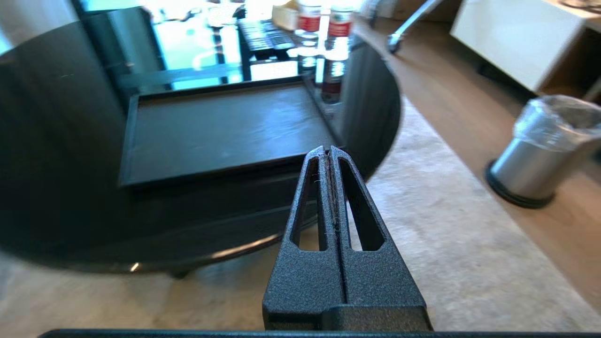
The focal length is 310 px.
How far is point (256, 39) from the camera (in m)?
0.789
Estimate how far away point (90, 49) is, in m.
0.696
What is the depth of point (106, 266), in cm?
34.7
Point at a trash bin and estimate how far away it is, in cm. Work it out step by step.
Position in the image: (556, 141)
Edge pixels: (515, 204), (579, 100)
Span in the image = sqrt((579 - 515)^2 + (204 - 100)^2) = 122 px
Real span ≈ 36.2 cm
Distance from the camera = focal length * real span / span in the image = 310 * 36.2 / 122 = 92.0 cm
